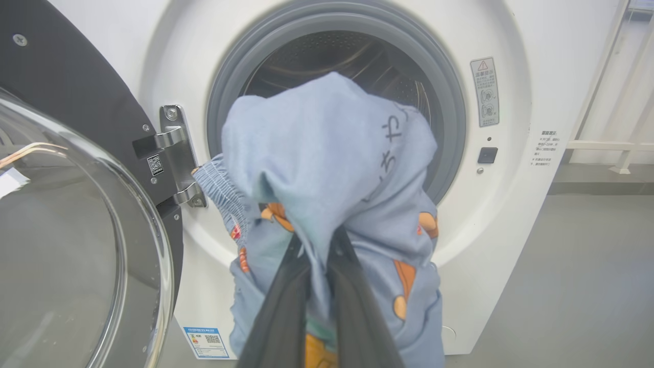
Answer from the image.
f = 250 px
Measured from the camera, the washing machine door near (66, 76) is one hundred seventy-eight millimetres away.
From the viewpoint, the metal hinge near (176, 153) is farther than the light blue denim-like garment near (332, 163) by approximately two hundred thirty-two millimetres.
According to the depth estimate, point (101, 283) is two hundred thirty millimetres from the camera.
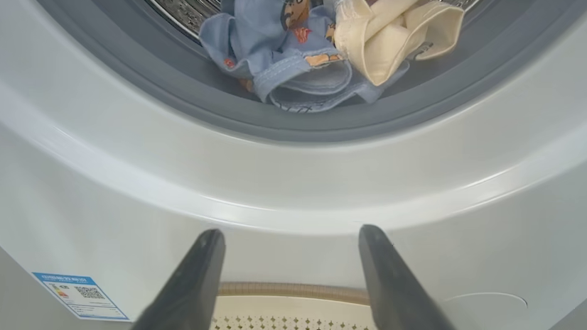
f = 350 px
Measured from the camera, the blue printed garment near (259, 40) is two hundred sixteen millimetres away.
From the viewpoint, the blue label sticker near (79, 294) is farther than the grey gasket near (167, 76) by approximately one hundred fifty-five millimetres.
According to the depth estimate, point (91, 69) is two hundred nineteen millimetres from the camera.
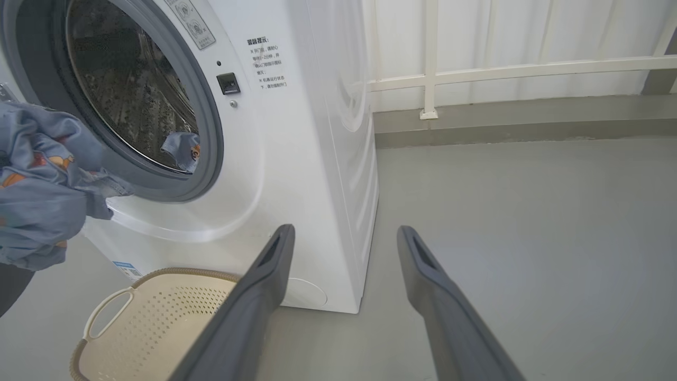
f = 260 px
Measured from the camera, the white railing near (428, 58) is nine hundred eighteen millimetres away.
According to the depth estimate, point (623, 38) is eight hundred sixteen millimetres from the camera.
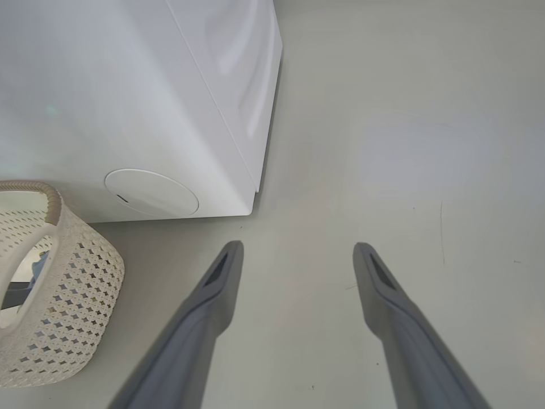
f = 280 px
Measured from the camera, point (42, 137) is two hundred sixty-eight millimetres away.
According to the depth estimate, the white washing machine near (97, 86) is two hundred eleven millimetres from the camera.
